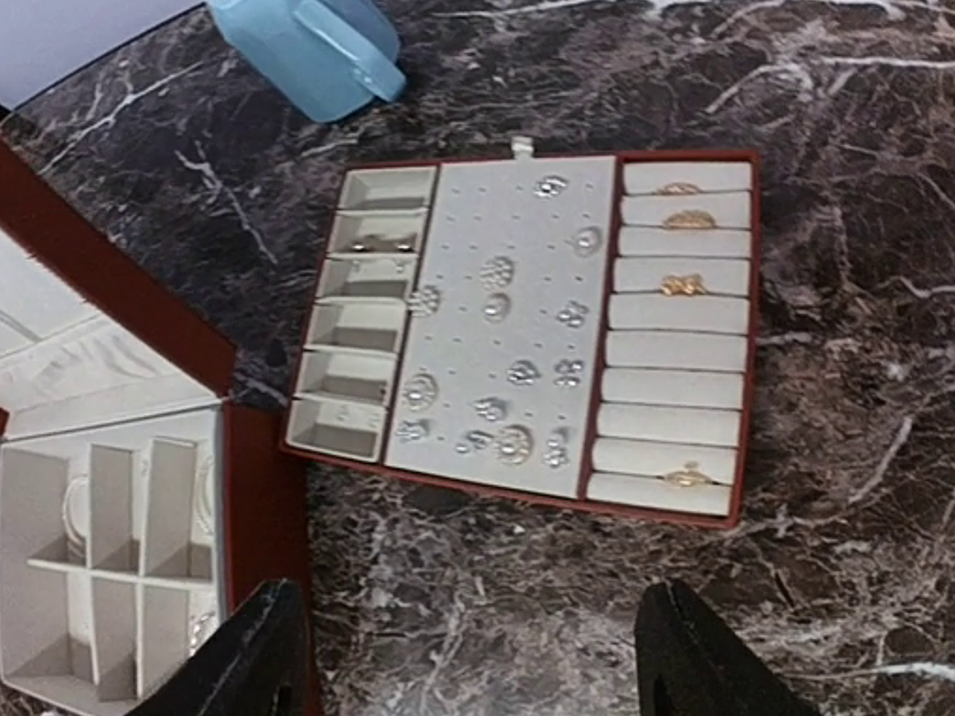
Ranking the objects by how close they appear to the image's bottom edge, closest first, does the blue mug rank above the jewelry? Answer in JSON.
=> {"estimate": "no"}
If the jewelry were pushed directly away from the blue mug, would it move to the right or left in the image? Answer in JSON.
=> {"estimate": "right"}
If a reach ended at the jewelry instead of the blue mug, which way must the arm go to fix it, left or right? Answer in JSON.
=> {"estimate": "left"}
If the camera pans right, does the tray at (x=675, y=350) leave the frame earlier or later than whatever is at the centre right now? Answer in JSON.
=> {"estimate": "later"}
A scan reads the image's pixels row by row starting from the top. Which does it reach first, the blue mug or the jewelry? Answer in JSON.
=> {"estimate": "the blue mug"}
